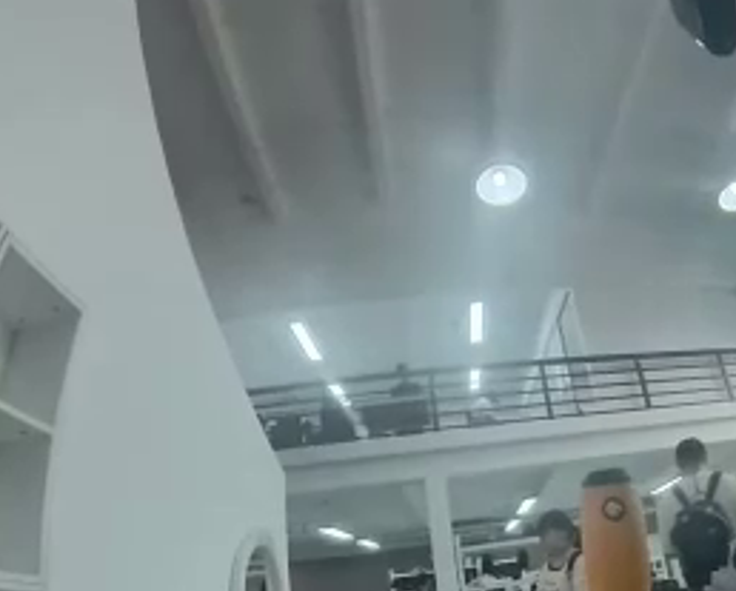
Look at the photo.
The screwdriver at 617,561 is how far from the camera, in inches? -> 4.5 in or so.
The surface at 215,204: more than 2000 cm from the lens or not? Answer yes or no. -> No.
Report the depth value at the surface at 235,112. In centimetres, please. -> That's 550.3 cm.
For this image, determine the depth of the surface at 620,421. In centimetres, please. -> Close to 462.3 cm.
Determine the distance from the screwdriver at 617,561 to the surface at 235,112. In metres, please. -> 6.093 m
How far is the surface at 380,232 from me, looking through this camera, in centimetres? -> It's roughly 609.8 cm from the lens.
